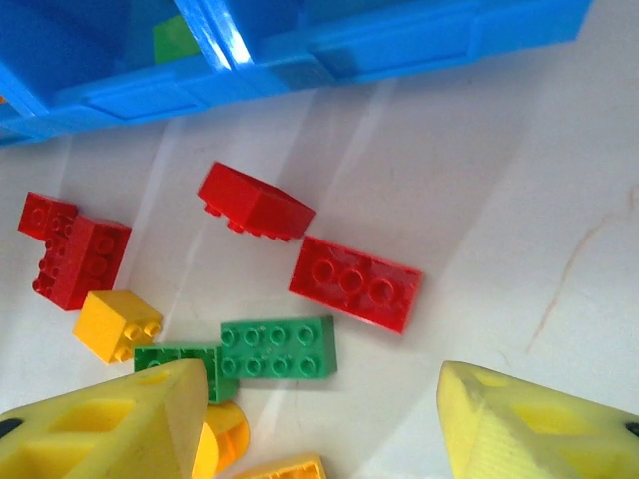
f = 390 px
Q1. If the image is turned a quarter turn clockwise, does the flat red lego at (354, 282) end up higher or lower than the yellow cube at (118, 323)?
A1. Lower.

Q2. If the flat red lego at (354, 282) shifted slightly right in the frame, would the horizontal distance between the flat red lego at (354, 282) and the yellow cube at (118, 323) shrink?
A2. No.

